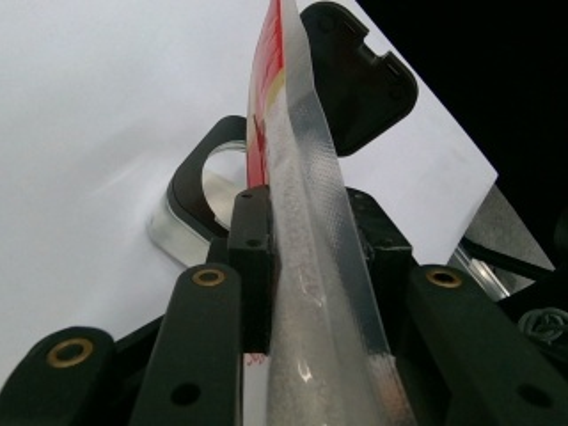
Query: I'd like to know how much farther the spot at (419, 196) is than the spot at (87, 354) from where the camera is. Use cm. Roughly is fine. Format: JSON
Result: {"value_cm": 35}
Query: What's the camera depth reading for the spot at (13, 355)? Use cm. Roughly is fine. Format: JSON
Result: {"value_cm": 21}
Query: If you stretched a string from the spot at (141, 87) straight to the spot at (371, 185), how long would it be? Use cm. Roughly is fine. Format: JSON
Result: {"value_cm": 22}
Query: Work out how far the spot at (13, 355) is from the spot at (87, 354). Use cm. Roughly is fine. Format: JSON
Result: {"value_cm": 20}
Query: The spot at (22, 252) closer than 50 cm to the lens? Format: JSON
Result: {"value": true}
Query: How much distance lies between the spot at (245, 107) and the spot at (22, 252), point to point? Use cm. Roughly is fine. Format: JSON
Result: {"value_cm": 20}
Query: Work out how far the spot at (371, 185) is from the camera's viewpoint. Use cm. Roughly is fine. Format: JSON
Result: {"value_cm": 38}
